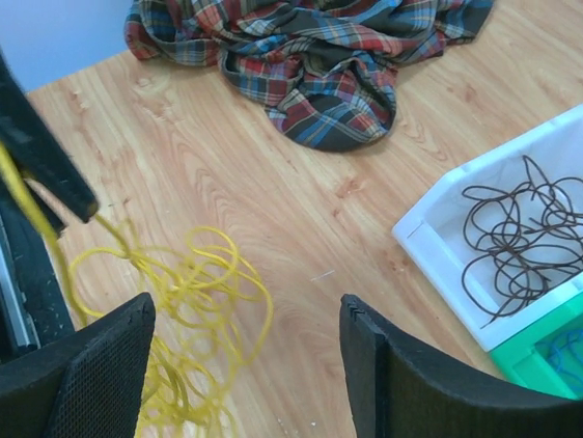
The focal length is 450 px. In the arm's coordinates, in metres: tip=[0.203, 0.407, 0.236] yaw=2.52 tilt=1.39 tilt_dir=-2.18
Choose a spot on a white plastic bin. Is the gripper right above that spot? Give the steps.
White plastic bin: pixel (576, 145)
Going straight down, the gripper lands at: (276, 415)
Gap right in the picture ≈ 0.257 m
Gap up in the picture ≈ 0.203 m
Picture right, in the arm's axes = (cos(yaw), sin(yaw)) = (cos(2.52), sin(2.52)) = (-0.813, 0.582)
Picture up, in the arm's axes = (-sin(yaw), cos(yaw)) = (-0.582, -0.813)
Move = gap right × picture right + gap up × picture up = 0.257 × (-0.813, 0.582) + 0.203 × (-0.582, -0.813) = (-0.327, -0.015) m
Target = tip + move = (0.203, 0.407) + (-0.327, -0.015) = (-0.124, 0.392) m
Distance to move = √((-0.327)² + (-0.015)²) = 0.327 m
Lined up (within 0.02 m)? 0.327 ≥ 0.02, so no
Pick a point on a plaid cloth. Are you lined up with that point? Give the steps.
Plaid cloth: pixel (310, 54)
Going straight down, the gripper lands at: (276, 415)
Gap right in the picture ≈ 0.040 m
Gap up in the picture ≈ 0.341 m
Picture right, in the arm's axes = (cos(yaw), sin(yaw)) = (cos(2.52), sin(2.52)) = (-0.813, 0.582)
Picture up, in the arm's axes = (-sin(yaw), cos(yaw)) = (-0.582, -0.813)
Move = gap right × picture right + gap up × picture up = 0.040 × (-0.813, 0.582) + 0.341 × (-0.582, -0.813) = (-0.231, -0.254) m
Target = tip + move = (0.203, 0.407) + (-0.231, -0.254) = (-0.028, 0.153) m
Distance to move = √((-0.231)² + (-0.254)²) = 0.343 m
Lined up (within 0.02 m)? 0.343 ≥ 0.02, so no
